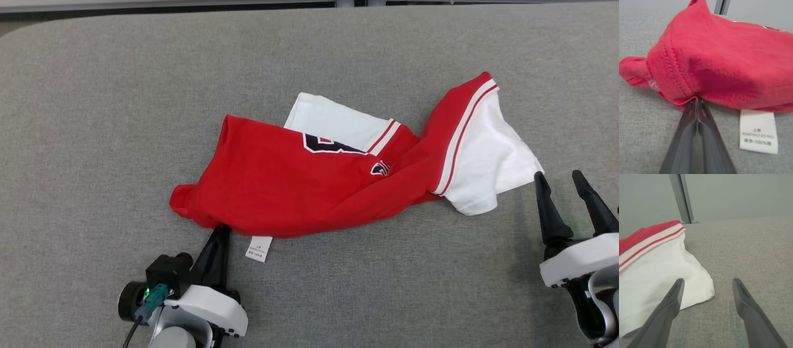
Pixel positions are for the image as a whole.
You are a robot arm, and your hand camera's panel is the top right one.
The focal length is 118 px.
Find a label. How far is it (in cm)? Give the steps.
Location: (758, 132)
Edges: (758, 152), (759, 111)
Size in the image = sqrt((759 - 758)^2 + (152 - 111)^2) = 41 px
Actual size: about 3.4 cm
Distance = focal length * actual size / size in the image = 118 * 3.4 / 41 = 9.8 cm
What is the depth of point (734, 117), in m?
0.101
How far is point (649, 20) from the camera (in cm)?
19.2
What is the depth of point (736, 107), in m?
0.097
